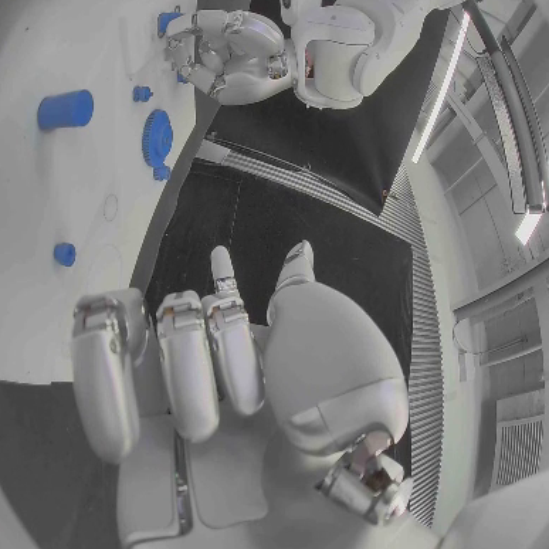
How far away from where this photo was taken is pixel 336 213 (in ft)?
3.271

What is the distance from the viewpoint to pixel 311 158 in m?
1.030

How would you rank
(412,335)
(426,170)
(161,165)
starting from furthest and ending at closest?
(426,170) > (412,335) > (161,165)

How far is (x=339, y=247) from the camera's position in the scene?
0.963 metres

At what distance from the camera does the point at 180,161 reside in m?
0.324

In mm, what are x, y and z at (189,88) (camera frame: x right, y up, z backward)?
(-150, 256, -253)

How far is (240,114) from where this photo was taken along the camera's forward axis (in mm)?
888

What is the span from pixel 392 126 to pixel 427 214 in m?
1.162

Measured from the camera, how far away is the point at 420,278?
4.122 feet

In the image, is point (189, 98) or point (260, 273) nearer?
point (189, 98)

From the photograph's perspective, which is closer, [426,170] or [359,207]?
[359,207]

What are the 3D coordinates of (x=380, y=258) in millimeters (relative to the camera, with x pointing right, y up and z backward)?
(639, 74, -1044)

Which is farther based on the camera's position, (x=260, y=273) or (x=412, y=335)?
(x=412, y=335)

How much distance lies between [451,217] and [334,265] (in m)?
2.290

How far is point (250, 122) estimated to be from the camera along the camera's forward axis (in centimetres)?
91.3

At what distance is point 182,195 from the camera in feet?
2.496

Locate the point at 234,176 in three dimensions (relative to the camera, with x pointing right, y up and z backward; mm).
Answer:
(-190, 371, -853)

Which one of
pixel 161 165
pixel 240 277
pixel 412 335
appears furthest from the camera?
pixel 412 335

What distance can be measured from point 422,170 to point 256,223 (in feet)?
7.953

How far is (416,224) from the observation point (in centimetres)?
145.5

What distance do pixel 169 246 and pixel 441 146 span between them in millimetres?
3687

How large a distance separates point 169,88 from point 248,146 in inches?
33.82

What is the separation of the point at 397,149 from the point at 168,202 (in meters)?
1.316
